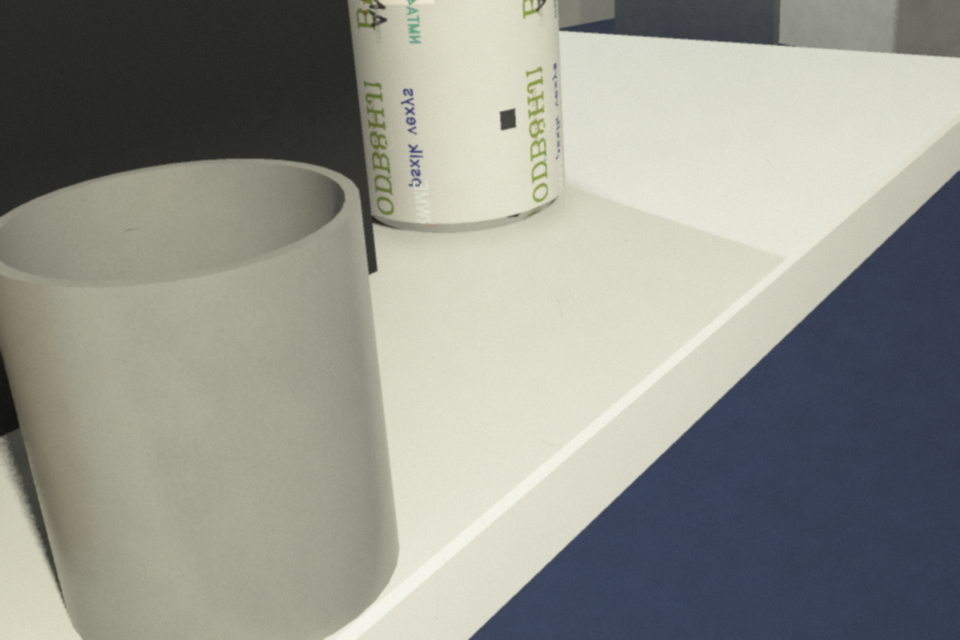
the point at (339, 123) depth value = 16.4 inches
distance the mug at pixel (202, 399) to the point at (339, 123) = 8.2 inches
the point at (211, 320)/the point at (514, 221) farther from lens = The point at (514, 221)
